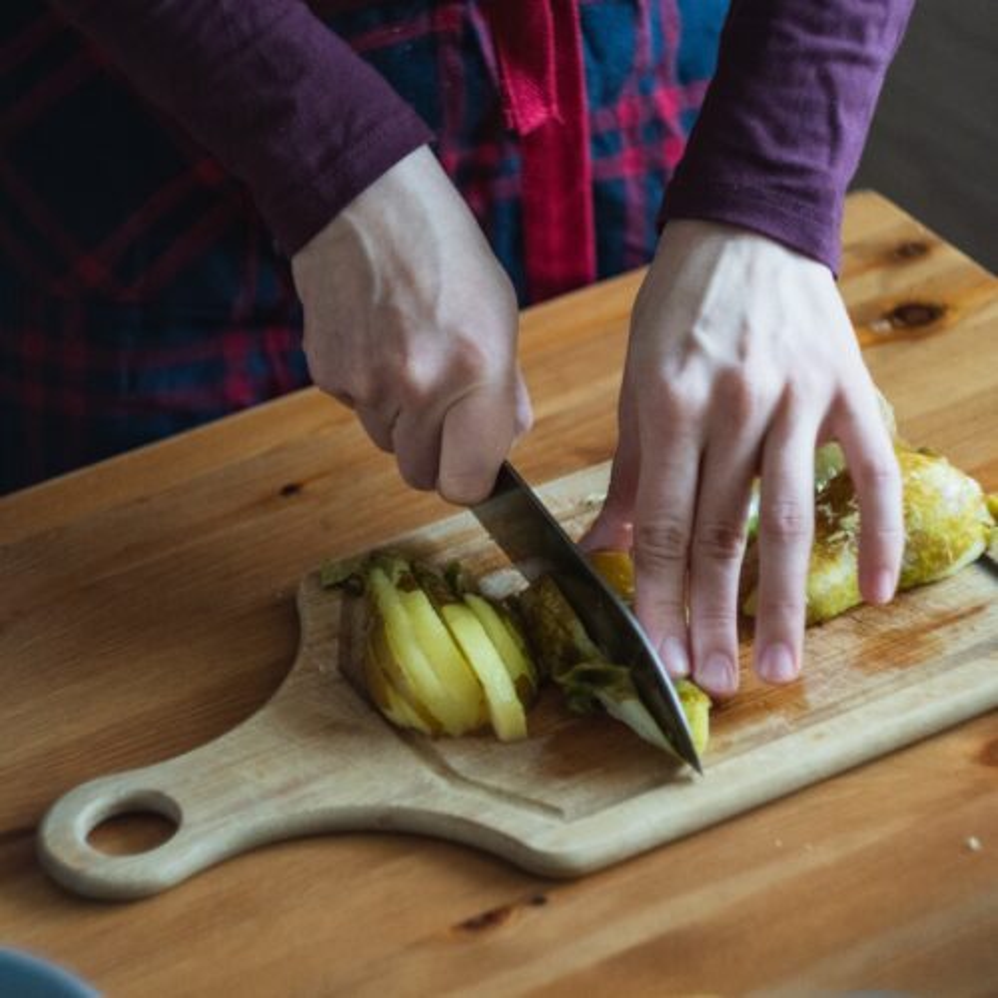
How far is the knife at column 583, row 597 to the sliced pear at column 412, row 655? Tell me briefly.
About 6.4 centimeters.

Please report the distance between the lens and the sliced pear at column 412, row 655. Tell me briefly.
Depth: 102.9 centimeters.

